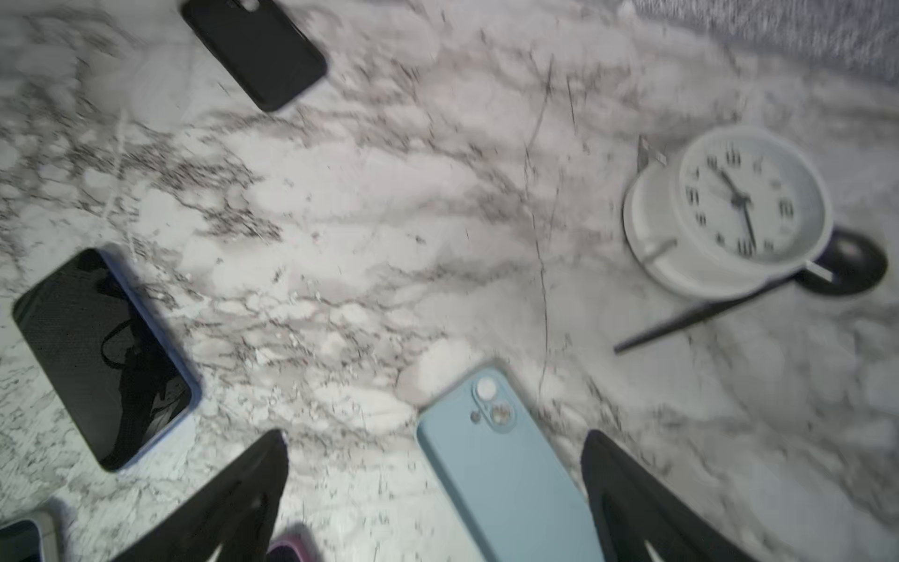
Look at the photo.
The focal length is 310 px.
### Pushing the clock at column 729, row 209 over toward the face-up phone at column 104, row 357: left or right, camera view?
Left.

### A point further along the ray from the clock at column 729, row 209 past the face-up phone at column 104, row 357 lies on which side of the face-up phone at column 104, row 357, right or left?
Left.

